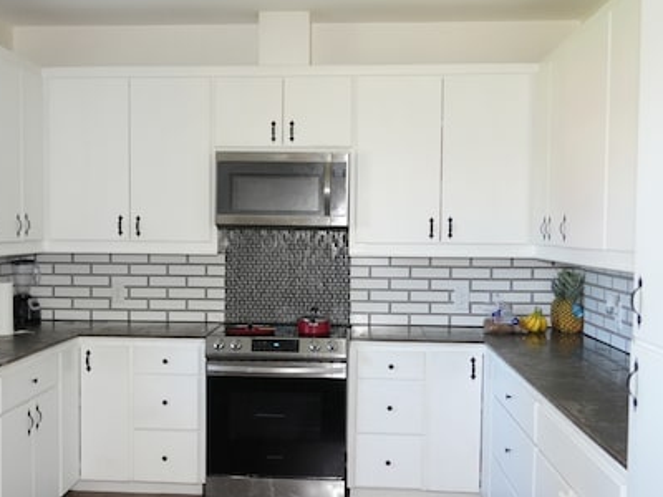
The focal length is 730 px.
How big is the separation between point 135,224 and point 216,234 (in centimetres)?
46

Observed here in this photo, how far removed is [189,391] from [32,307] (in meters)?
1.22

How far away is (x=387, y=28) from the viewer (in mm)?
4277

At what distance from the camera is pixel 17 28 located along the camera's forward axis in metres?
4.32

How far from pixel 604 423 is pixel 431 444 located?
1755 mm

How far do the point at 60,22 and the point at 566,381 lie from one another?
336cm

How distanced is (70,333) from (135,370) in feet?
1.32

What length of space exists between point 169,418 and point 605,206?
2.40 meters

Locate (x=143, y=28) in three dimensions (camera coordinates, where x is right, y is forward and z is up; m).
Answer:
(-1.11, 4.30, 1.29)

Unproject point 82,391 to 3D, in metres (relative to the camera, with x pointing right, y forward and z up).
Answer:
(-1.34, 3.85, -0.77)

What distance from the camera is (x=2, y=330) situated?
371 cm

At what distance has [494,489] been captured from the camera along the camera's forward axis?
3.54 metres

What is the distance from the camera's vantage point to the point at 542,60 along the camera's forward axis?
13.1 ft

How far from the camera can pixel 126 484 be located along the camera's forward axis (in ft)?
12.8

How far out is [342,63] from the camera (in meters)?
4.24

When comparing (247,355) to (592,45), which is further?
(247,355)

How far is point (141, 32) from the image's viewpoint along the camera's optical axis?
14.1ft

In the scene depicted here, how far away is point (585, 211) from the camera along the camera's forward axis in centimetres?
306

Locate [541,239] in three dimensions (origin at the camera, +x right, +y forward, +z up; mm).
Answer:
(1066, 3838, 45)

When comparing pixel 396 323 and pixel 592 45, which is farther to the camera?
pixel 396 323

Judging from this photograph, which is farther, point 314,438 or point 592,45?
point 314,438
